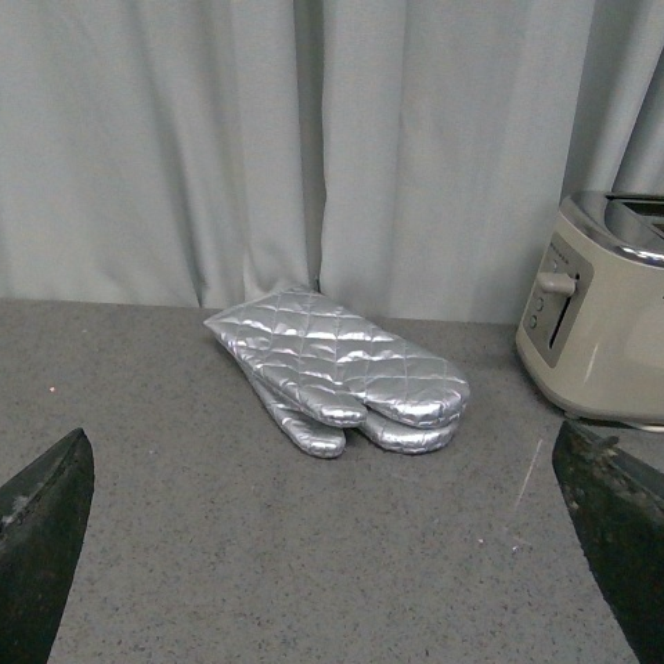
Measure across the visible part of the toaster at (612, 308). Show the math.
Actual size ~ 22.6 cm
Edges: (612, 194), (612, 419)
Size in pixels = 419 - 194 = 225 px
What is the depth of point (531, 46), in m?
0.519
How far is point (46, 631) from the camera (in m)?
0.082
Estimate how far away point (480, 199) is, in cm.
60.9
